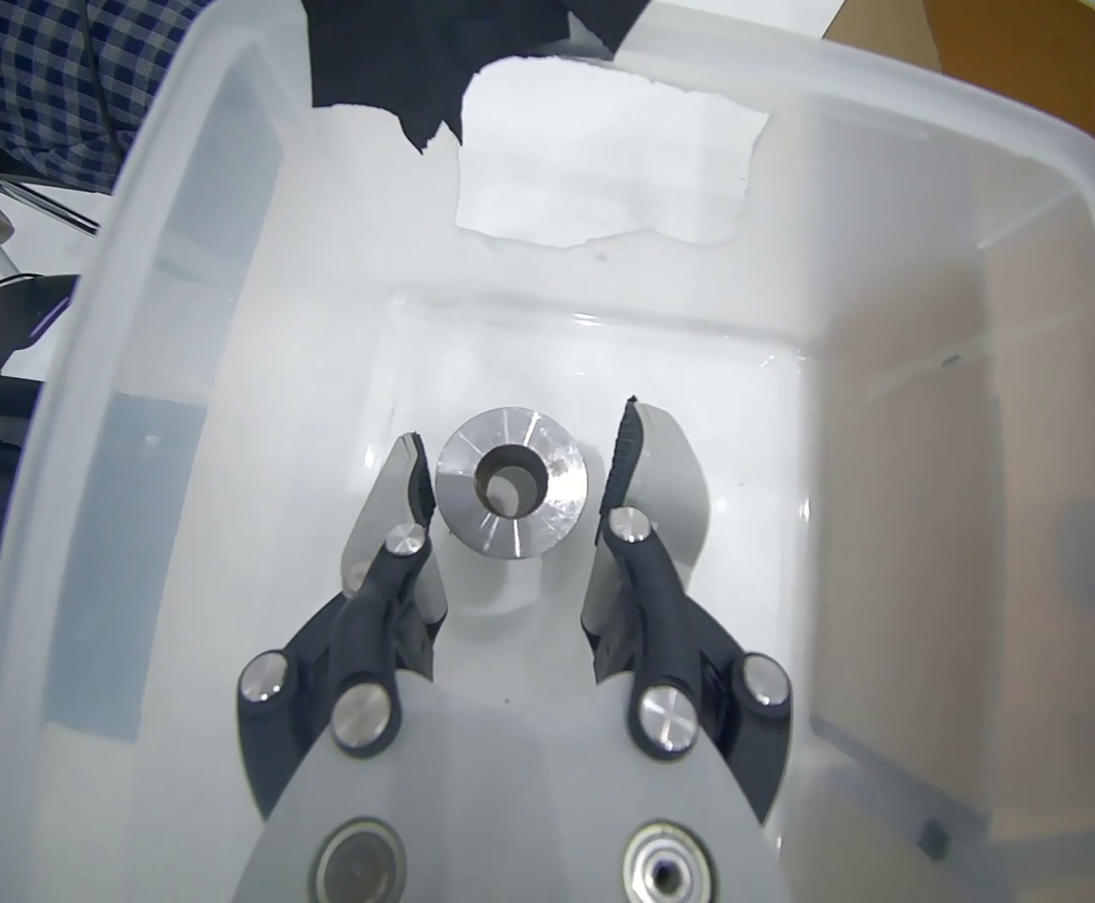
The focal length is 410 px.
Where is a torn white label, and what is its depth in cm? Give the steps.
Position in the image: (598, 154)
Edges: (463, 138), (748, 176)
Apparent size = √((748 - 463)² + (176 - 138)²) = 288 px
Real size ≈ 7.0 cm
Depth = focal length · real size / apparent size = 410 · 7.0 / 288 = 10.0 cm
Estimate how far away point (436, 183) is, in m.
0.110
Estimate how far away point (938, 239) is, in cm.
10.0
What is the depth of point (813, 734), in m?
0.132
